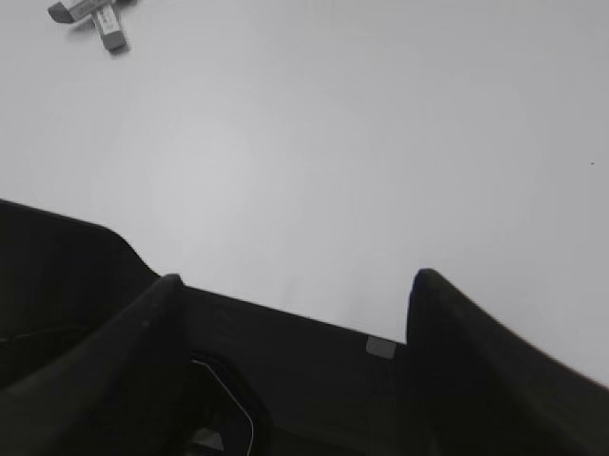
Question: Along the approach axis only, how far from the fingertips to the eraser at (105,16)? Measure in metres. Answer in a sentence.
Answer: The fingertips would draw even with the eraser at (105,16) after a forward move of 0.287 metres.

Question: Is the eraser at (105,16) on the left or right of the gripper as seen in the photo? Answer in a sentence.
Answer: To reach the eraser at (105,16), the hand has to go left.

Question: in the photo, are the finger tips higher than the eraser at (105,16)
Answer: No.

